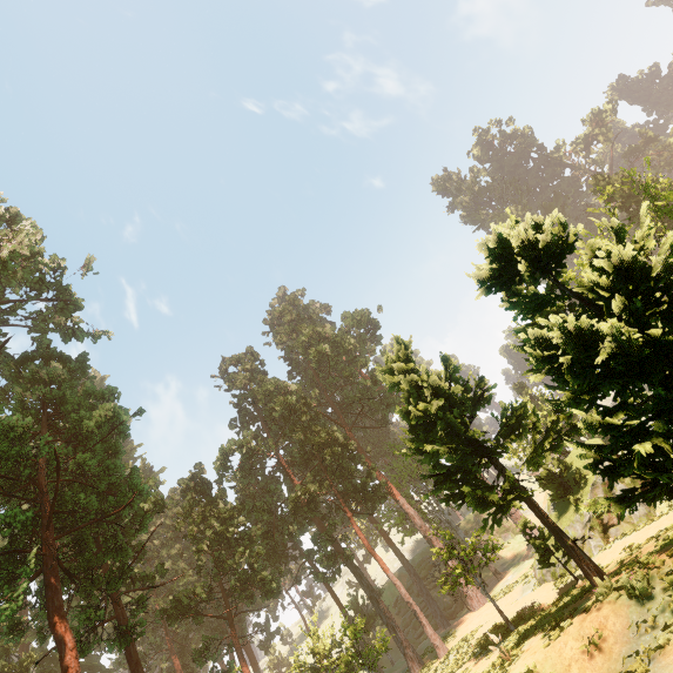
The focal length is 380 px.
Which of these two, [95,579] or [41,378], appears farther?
[41,378]

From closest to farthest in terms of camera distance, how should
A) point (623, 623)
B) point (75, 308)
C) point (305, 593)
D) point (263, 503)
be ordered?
1. point (623, 623)
2. point (75, 308)
3. point (263, 503)
4. point (305, 593)

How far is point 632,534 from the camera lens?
64.2 ft

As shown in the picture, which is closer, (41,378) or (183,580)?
(41,378)

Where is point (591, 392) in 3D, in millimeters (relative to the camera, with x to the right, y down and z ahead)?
(2821, 631, 4131)

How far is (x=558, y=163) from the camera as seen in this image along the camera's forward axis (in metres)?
77.2

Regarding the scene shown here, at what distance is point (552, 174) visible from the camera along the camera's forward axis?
78.3 metres

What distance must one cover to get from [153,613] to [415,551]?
4880cm

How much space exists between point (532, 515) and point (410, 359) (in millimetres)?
49865

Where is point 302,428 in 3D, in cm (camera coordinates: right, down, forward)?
(-346, 938, 3813)

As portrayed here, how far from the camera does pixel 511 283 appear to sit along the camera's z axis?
225 inches

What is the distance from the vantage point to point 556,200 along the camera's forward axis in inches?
3024

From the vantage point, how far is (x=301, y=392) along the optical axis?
39708 mm

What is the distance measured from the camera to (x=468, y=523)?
191 feet

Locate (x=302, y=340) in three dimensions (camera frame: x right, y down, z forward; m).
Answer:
(-4.25, 0.52, 47.00)

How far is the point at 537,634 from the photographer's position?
1215 cm

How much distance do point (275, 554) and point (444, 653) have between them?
15.3 meters

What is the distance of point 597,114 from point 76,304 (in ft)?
296

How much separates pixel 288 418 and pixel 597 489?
2646cm

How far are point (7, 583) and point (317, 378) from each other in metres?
33.2

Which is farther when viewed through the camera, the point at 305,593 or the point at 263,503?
the point at 305,593

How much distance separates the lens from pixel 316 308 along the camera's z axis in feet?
227

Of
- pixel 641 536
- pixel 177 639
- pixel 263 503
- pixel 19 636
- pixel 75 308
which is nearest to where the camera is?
pixel 641 536
